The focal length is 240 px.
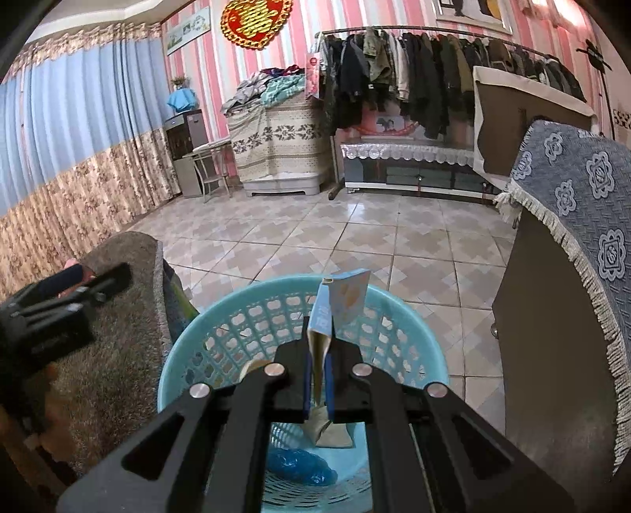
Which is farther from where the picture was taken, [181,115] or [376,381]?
[181,115]

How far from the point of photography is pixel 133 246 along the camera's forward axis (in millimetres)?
425

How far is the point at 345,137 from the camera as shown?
1.839 metres

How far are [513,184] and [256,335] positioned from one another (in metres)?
0.635

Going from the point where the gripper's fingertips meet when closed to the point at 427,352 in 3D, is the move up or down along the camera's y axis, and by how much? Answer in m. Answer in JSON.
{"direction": "down", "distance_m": 0.044}

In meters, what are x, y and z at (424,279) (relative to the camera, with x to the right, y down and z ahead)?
(0.464, 0.088, 0.968)

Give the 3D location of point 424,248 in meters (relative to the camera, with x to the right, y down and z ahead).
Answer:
(0.555, -0.056, 1.159)

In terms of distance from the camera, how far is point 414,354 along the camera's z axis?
0.665ft

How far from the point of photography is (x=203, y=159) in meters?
2.296

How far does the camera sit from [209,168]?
7.841ft

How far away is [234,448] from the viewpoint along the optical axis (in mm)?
41

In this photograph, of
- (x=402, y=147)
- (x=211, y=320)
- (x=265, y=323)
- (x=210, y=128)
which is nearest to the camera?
(x=211, y=320)

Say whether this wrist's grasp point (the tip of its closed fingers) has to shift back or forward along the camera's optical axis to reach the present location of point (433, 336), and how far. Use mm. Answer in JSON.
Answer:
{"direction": "forward", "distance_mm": 56}

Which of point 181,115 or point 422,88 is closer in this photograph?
point 422,88

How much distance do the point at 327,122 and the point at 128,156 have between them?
2208 millimetres

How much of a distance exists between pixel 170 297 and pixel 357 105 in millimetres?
1867

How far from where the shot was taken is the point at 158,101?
78.65 inches

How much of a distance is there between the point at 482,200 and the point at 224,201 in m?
2.280

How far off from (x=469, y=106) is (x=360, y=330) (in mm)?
1804

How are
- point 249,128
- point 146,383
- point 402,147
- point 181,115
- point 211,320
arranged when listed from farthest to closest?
1. point 181,115
2. point 249,128
3. point 402,147
4. point 211,320
5. point 146,383

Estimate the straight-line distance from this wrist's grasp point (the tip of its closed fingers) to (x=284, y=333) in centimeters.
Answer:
19.1

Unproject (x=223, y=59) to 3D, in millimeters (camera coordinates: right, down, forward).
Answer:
(-986, -2118, 1780)

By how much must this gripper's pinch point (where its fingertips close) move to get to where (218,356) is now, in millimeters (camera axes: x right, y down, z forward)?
(-115, 77, 121)

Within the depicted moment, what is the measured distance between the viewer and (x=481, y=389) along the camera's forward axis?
1.724ft

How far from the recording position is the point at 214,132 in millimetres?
2354

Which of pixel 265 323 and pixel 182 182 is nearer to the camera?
pixel 265 323

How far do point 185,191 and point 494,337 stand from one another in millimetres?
3148
